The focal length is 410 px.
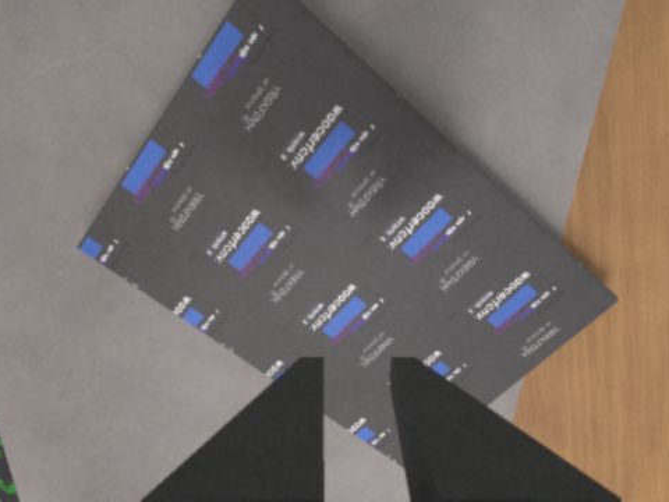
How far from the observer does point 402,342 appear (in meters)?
0.20

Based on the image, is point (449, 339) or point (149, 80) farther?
point (449, 339)

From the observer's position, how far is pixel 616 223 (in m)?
0.19

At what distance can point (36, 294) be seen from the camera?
0.20 m

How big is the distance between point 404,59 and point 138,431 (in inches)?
9.30

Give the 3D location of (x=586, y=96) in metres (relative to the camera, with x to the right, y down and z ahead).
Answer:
(0.100, -0.061, 0.167)

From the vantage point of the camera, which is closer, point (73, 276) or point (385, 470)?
point (73, 276)

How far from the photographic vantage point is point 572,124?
0.561ft

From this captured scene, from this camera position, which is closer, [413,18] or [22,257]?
[413,18]

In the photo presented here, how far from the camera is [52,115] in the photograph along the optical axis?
172mm

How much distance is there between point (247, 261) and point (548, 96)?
142mm

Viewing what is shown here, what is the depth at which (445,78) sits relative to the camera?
165mm

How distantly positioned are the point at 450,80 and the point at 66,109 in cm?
15.9

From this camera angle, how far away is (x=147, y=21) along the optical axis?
0.523 ft

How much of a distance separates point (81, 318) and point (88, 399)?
52 mm

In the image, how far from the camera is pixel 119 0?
157mm

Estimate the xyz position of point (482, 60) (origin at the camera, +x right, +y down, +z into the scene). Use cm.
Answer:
(5.8, -7.4, 16.3)
